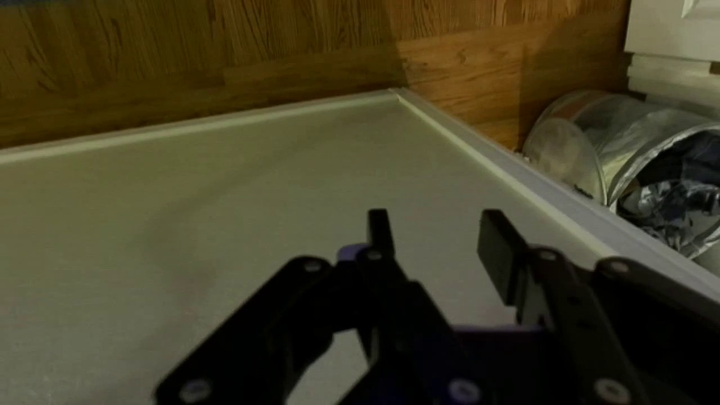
What distance is the point at column 278, row 98 from the camera at?
=> 1.30 m
Distance from the point at column 278, row 98 to the lined bin seen at column 585, row 152?
=> 0.93 m
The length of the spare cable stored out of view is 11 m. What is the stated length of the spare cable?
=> The stated length of the spare cable is 11 m.
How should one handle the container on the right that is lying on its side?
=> It should be gripped by its outer wall and turned upright slowly so that its contents do not spill out.
What's the depth to the lined bin seen at column 585, row 152?
=> 1.19 m
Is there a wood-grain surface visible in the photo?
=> Yes, a brown wood-grain surface is visible along the top of the photo.
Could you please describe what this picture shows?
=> The picture shows a dark gripper above a pale, flat surface with a raised edge, with wood-grain material beyond it and a lined cylindrical container lying on its side at the right.
